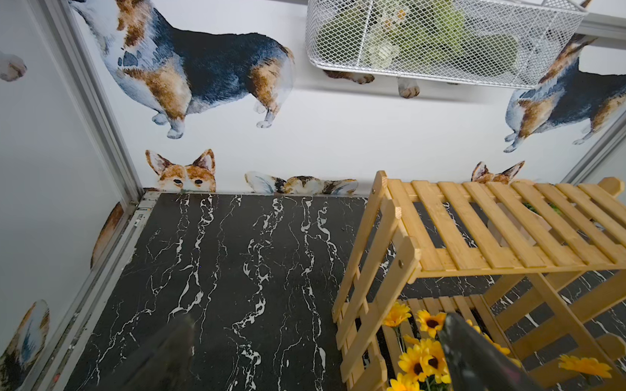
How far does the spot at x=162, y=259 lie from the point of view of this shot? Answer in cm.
~48.2 cm
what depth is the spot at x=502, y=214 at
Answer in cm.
~24.3 cm
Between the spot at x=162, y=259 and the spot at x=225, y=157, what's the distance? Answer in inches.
~9.2 in
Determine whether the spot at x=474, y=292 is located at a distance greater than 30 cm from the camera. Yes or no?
yes
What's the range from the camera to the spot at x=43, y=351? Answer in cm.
~40.3 cm
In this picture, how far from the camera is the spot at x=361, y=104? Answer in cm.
~53.6 cm
